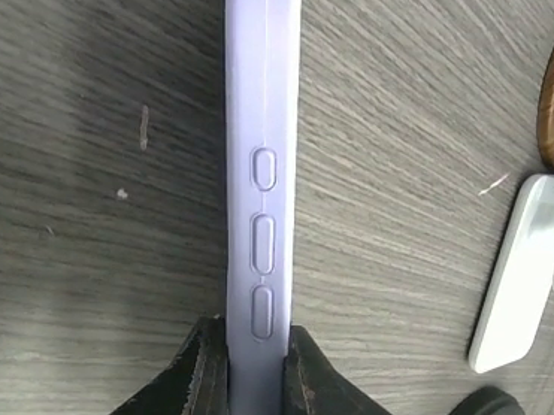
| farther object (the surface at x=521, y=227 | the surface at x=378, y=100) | surface at x=521, y=227 |
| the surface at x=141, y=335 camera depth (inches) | 6.5 |
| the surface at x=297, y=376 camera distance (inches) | 3.9 |
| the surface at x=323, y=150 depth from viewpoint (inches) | 7.6 |
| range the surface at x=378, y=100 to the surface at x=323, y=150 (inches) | 1.1 |
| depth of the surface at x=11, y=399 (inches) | 5.7 |
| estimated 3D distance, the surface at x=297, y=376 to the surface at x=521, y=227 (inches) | 8.9 |
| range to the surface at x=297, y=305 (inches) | 8.2 |
